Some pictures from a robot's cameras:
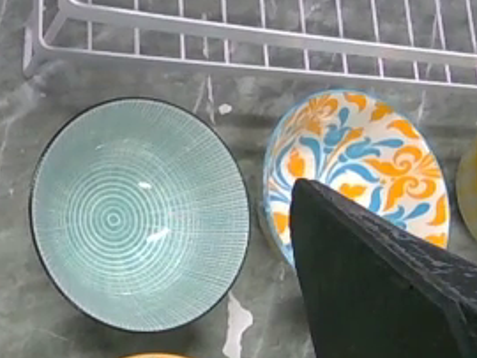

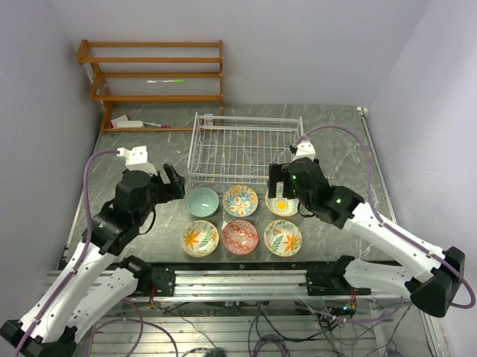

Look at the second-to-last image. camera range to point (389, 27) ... 50.9 cm.
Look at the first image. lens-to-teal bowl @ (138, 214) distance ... 37.8 cm.
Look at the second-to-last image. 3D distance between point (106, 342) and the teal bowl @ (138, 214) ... 7.0 cm.
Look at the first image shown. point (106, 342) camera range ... 37.3 cm.
